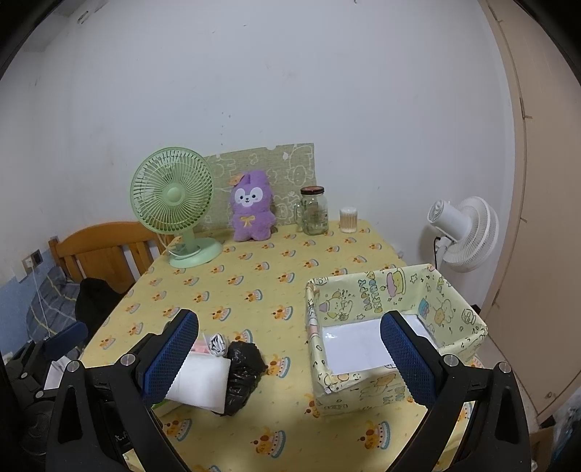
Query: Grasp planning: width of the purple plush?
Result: 121 mm
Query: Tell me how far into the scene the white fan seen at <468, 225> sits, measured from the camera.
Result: 586 mm
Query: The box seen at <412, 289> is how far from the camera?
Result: 300 mm
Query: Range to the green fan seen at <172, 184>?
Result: 451 mm
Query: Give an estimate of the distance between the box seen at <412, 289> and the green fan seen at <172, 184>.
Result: 523 mm
